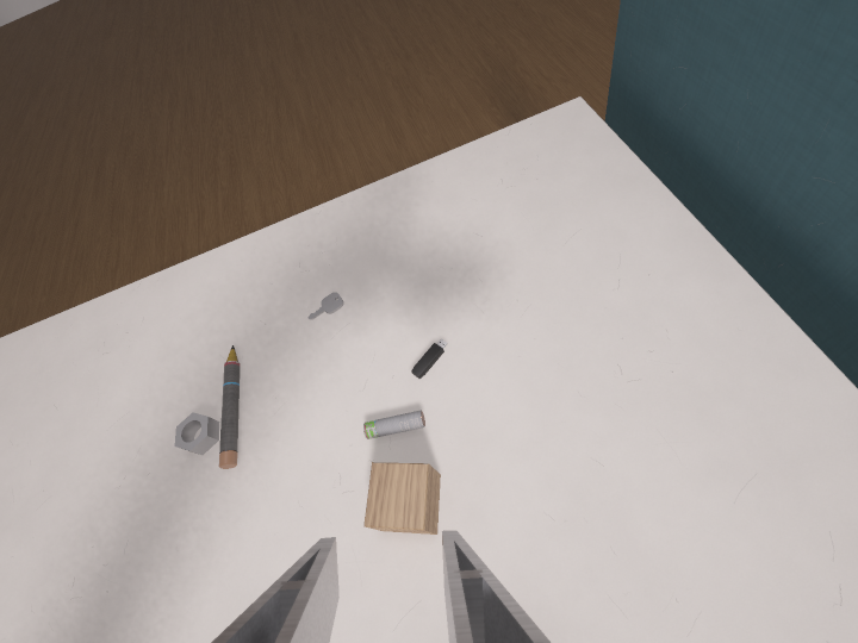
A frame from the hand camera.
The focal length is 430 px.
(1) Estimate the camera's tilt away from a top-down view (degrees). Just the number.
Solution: 32
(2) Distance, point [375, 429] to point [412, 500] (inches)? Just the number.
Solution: 3.0
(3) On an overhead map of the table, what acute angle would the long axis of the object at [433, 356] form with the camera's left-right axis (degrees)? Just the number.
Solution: 49
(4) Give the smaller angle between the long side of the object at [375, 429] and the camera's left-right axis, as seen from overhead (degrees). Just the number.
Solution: 8
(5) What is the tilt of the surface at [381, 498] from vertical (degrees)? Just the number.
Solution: 90
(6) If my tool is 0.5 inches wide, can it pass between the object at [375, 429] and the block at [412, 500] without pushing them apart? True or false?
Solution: true
